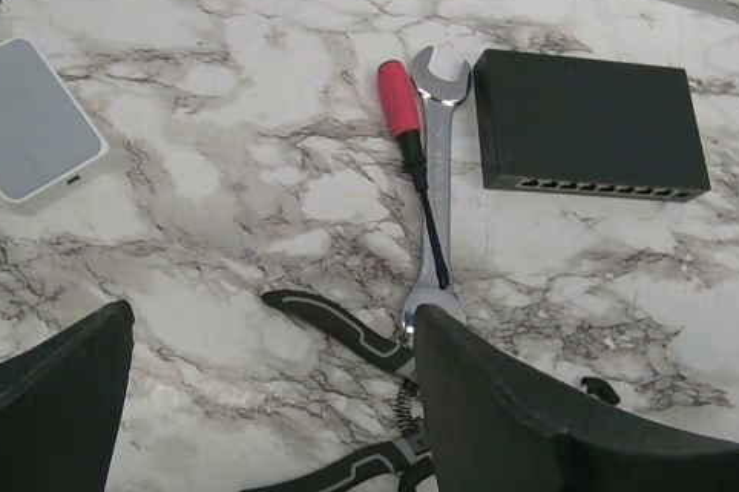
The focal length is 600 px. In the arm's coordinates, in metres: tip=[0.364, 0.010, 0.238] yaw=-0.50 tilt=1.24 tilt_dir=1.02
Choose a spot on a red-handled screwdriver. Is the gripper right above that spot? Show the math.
Red-handled screwdriver: at (397, 97)
Spot straight below the gripper: (235, 404)
Offset right in the image ≈ 0.103 m
Offset up in the image ≈ 0.206 m
Image right, in the arm's axes = (cos(yaw), sin(yaw)) = (cos(-0.50), sin(-0.50)) = (0.878, -0.479)
Image up, in the arm's axes = (-sin(yaw), cos(yaw)) = (0.479, 0.878)
Move = offset right × image right + offset up × image up = 0.103 × (0.878, -0.479) + 0.206 × (0.479, 0.878) = (0.189, 0.132) m
Target = tip + move = (0.364, 0.010) + (0.189, 0.132) = (0.553, 0.142) m
Length of the move = √(0.189² + 0.132²) = 0.231 m
Lined up (within 0.02 m)? 0.231 ≥ 0.02, so no
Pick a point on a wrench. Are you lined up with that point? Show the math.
Wrench: at (442, 95)
Spot straight below the gripper: (235, 404)
Offset right in the image ≈ 0.139 m
Offset up in the image ≈ 0.216 m
Image right, in the arm's axes = (cos(yaw), sin(yaw)) = (cos(-0.50), sin(-0.50)) = (0.878, -0.479)
Image up, in the arm's axes = (-sin(yaw), cos(yaw)) = (0.479, 0.878)
Move = offset right × image right + offset up × image up = 0.139 × (0.878, -0.479) + 0.216 × (0.479, 0.878) = (0.226, 0.123) m
Target = tip + move = (0.364, 0.010) + (0.226, 0.123) = (0.590, 0.133) m
Length of the move = √(0.226² + 0.123²) = 0.257 m
Lined up (within 0.02 m)? 0.257 ≥ 0.02, so no
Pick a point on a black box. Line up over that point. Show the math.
Black box: at (568, 126)
Spot straight below the gripper: (235, 404)
Offset right in the image ≈ 0.221 m
Offset up in the image ≈ 0.187 m
Image right, in the arm's axes = (cos(yaw), sin(yaw)) = (cos(-0.50), sin(-0.50)) = (0.878, -0.479)
Image up, in the arm's axes = (-sin(yaw), cos(yaw)) = (0.479, 0.878)
Move = offset right × image right + offset up × image up = 0.221 × (0.878, -0.479) + 0.187 × (0.479, 0.878) = (0.284, 0.058) m
Target = tip + move = (0.364, 0.010) + (0.284, 0.058) = (0.648, 0.068) m
Length of the move = √(0.284² + 0.058²) = 0.290 m
Lined up to begin with (within 0.02 m)? 0.290 ≥ 0.02, so no
